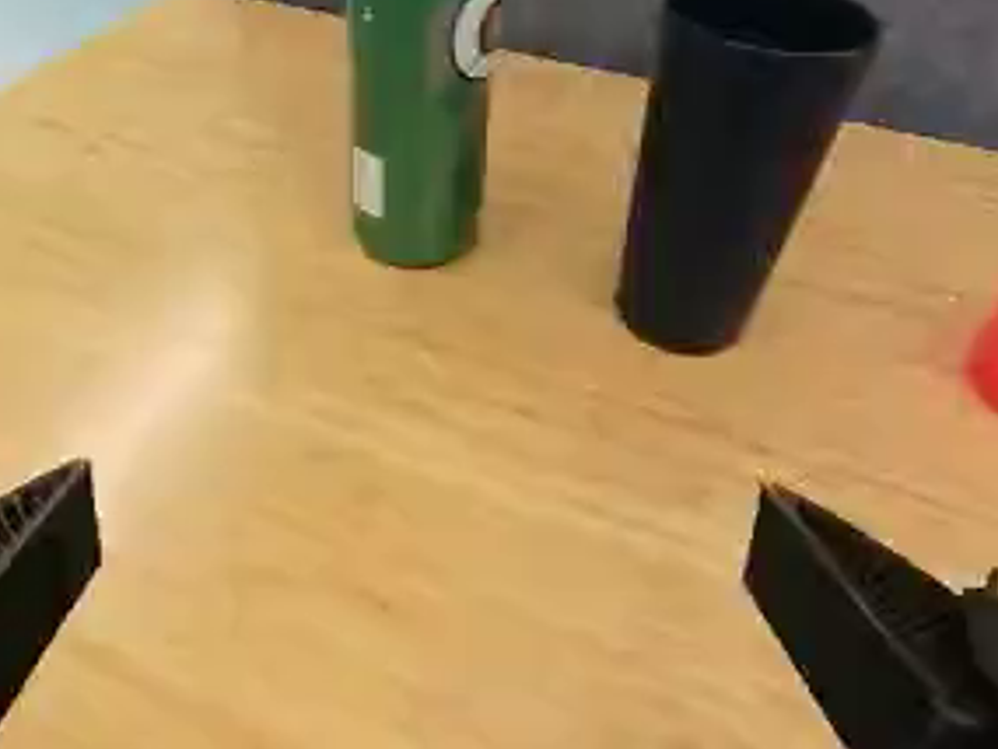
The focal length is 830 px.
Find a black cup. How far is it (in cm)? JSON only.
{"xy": [765, 54], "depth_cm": 32.1}
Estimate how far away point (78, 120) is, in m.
0.596
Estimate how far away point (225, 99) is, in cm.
62.8
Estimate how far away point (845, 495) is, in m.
0.371
